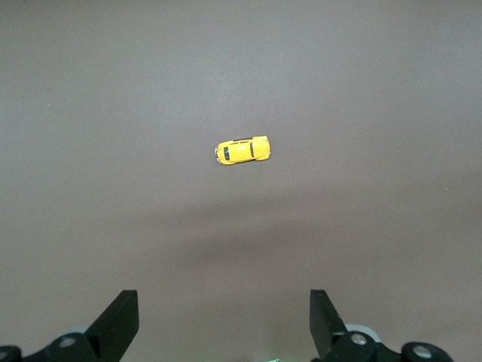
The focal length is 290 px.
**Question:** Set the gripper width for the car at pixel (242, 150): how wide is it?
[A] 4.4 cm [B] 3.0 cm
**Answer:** [A]

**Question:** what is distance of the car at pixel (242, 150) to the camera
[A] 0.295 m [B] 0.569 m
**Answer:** [B]

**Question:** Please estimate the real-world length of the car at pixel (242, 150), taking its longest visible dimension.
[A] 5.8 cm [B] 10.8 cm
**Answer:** [B]

